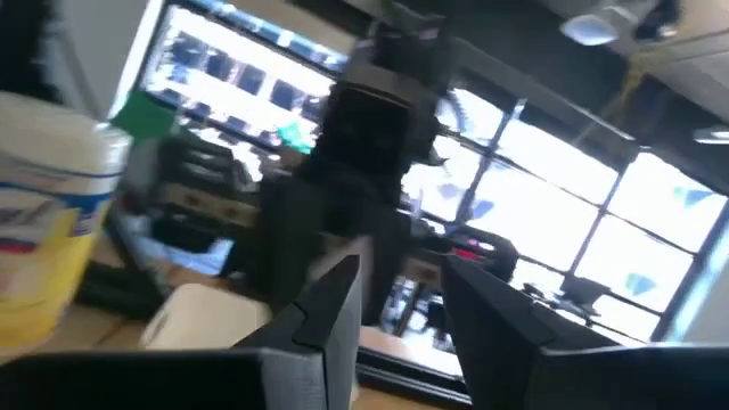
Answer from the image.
What's the approach distance from the fingertips to the tub @ (47,216)? Use centimeters. Format: JSON
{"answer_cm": 19}
Can you see if the tub @ (47,216) is left of the fingertips? Format: JSON
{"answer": true}
